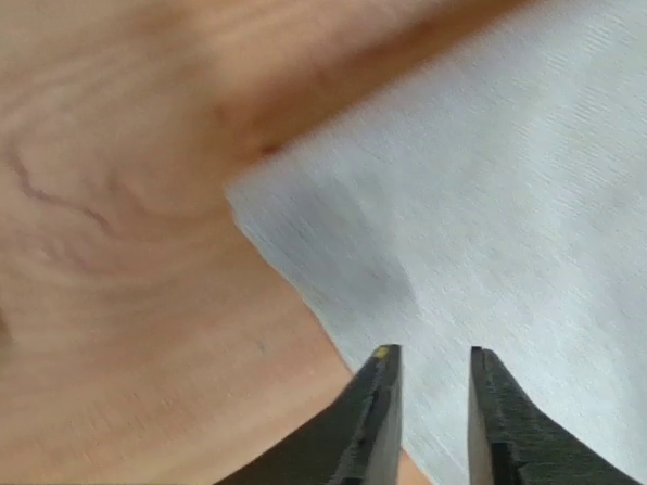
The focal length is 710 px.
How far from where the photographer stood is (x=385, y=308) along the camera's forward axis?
6.94 inches

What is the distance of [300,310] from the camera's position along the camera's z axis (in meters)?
0.173

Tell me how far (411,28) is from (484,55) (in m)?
0.018

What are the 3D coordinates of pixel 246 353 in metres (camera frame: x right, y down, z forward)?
(-0.018, 0.027, 0.175)

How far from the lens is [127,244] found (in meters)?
0.160

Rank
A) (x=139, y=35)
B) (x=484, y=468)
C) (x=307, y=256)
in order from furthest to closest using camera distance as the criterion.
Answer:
1. (x=307, y=256)
2. (x=139, y=35)
3. (x=484, y=468)

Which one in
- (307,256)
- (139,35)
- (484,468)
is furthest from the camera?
(307,256)

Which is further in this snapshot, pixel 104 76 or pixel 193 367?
pixel 193 367

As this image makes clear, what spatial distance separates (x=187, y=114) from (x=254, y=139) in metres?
0.014

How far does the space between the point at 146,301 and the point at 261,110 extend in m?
0.050

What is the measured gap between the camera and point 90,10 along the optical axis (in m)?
0.142

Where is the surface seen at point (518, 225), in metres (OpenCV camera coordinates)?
(0.049, -0.004, 0.173)

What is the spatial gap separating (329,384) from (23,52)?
0.327 feet

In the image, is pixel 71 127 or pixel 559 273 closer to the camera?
pixel 71 127

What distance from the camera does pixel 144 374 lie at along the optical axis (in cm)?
17.2

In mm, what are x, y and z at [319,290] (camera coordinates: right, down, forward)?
(0, 12, 171)

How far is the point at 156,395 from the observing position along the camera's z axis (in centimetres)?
17.5

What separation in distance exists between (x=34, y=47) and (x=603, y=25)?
119mm

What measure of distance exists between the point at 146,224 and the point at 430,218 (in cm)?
6.4

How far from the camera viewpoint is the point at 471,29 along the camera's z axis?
153 mm

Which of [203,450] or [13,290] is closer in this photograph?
[13,290]

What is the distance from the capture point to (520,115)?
163 mm

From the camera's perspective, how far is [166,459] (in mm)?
183
